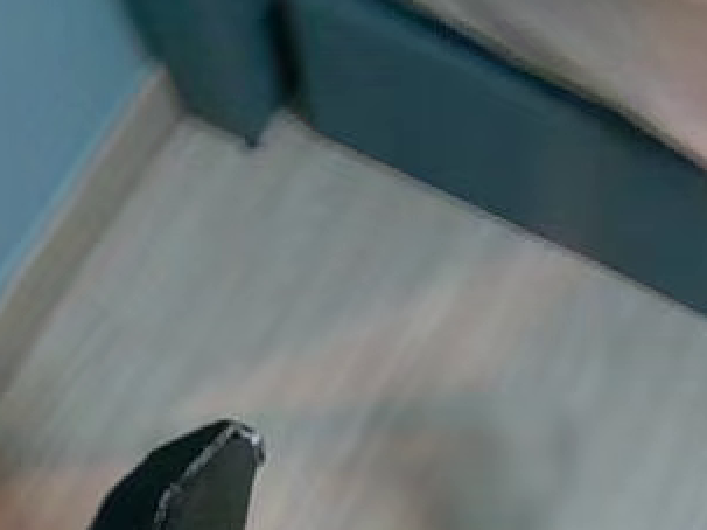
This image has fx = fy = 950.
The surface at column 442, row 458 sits 78 cm from the camera.
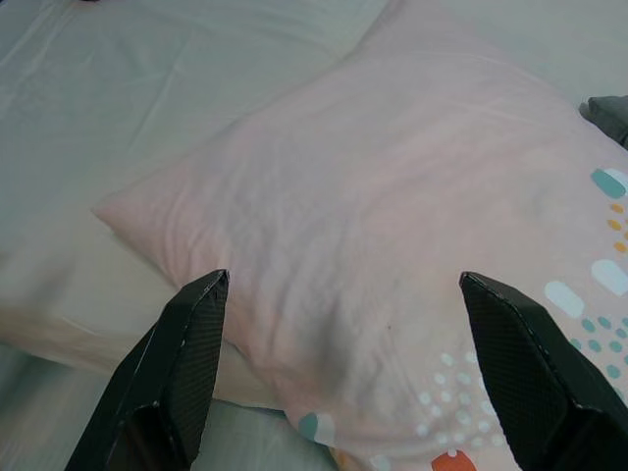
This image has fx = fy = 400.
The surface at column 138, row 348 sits 8 cm from the camera.
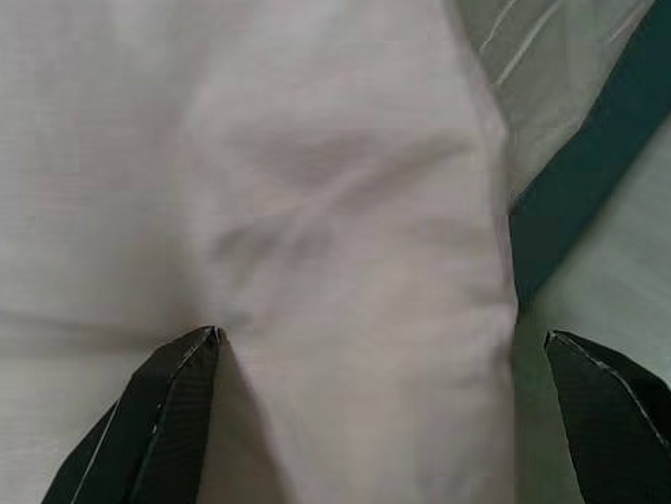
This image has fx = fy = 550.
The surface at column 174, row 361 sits 10 cm from the camera.
